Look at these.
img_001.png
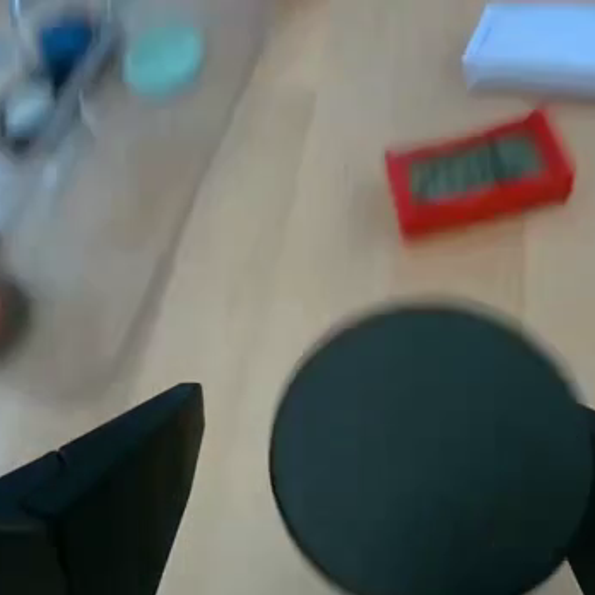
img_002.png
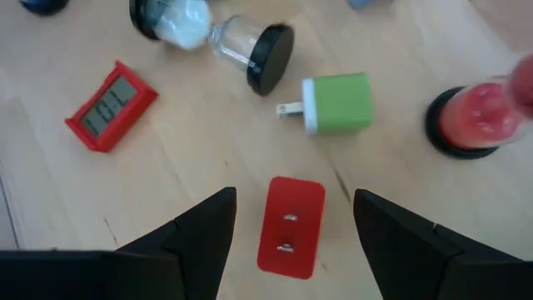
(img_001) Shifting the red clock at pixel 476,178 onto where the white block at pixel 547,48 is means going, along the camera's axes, 3.3 cm to the right, 5.4 cm up and 1.3 cm forward.
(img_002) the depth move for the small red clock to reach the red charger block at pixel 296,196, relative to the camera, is closer
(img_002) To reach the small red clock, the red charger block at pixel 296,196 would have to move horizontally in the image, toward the left.
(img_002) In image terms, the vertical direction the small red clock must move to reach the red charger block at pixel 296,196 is down.
